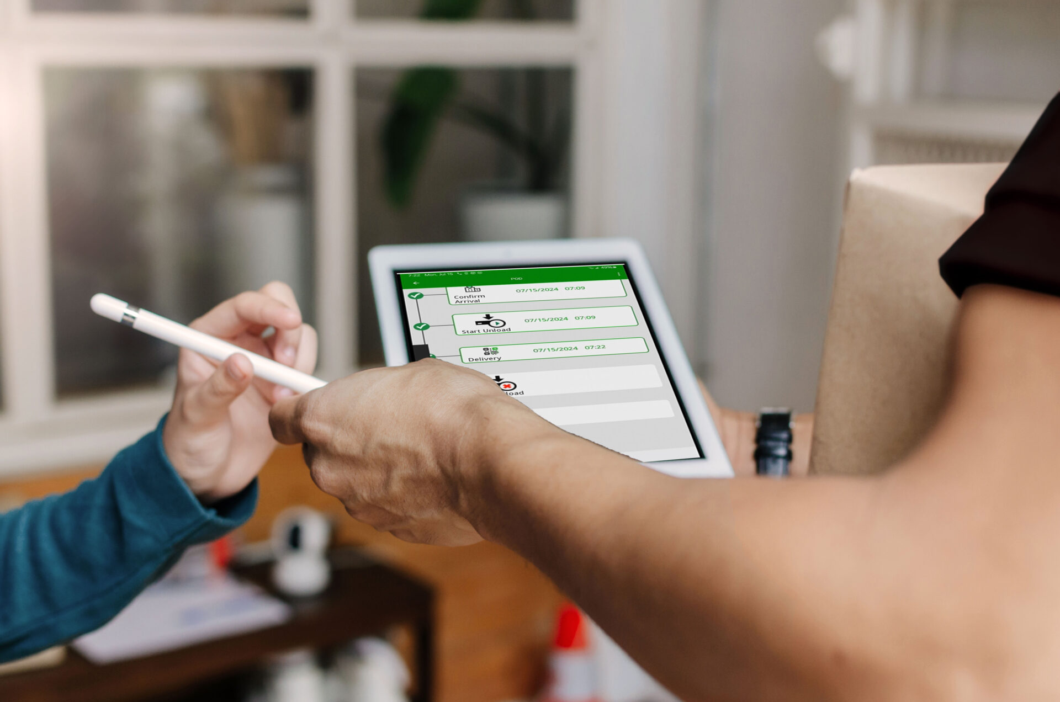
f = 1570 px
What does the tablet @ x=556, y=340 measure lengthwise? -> I'd guess 0.278 m.
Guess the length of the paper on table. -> I'd say 0.248 m.
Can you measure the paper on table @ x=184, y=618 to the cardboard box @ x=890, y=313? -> Somewhere around 1.063 m.
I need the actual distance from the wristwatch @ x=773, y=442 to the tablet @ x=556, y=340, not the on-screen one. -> Straight line: 0.189 m.
